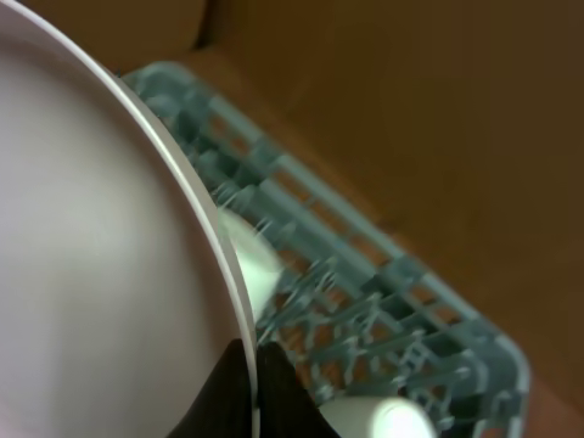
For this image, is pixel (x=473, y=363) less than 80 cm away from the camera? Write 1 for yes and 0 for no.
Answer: 1
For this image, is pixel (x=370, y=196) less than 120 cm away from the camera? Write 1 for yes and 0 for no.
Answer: 1
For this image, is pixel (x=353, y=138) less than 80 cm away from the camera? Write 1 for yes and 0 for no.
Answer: 1
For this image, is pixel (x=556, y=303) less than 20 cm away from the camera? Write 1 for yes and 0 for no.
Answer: 0
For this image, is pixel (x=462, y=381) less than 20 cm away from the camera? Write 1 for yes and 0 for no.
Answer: 0
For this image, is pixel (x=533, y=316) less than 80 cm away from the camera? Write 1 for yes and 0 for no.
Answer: 1
